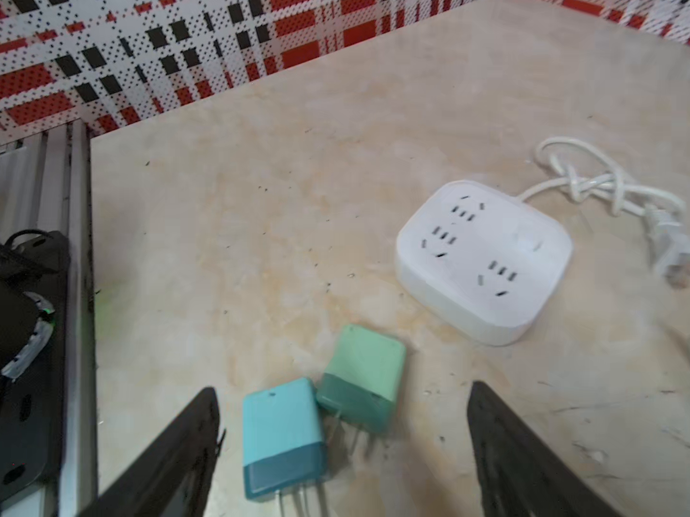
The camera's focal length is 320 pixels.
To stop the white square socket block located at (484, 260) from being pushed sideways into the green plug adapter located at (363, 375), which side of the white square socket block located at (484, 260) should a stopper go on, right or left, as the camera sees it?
left
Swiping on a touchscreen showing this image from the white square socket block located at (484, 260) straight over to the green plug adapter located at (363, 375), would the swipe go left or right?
left
